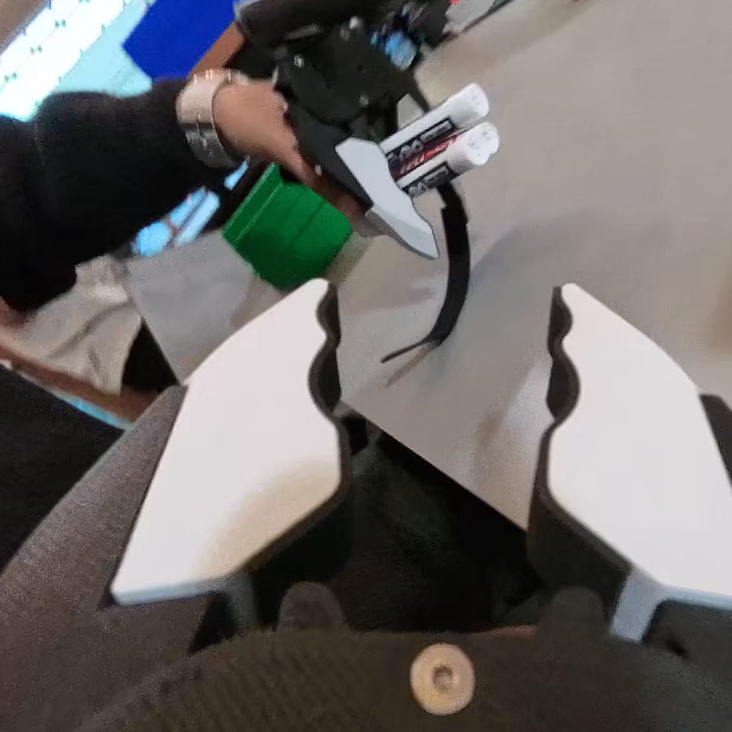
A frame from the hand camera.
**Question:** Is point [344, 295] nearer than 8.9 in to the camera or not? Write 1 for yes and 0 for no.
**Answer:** 0

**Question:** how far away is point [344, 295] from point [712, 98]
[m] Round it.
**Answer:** 0.37 m or so.

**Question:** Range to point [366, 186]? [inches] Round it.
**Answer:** Somewhere near 12 in.

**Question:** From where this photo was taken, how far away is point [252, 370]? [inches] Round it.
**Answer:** I'd say 4 in.

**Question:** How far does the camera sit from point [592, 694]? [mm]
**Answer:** It's roughly 50 mm from the lens.

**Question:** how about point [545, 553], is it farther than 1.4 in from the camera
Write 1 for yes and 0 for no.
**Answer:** 1

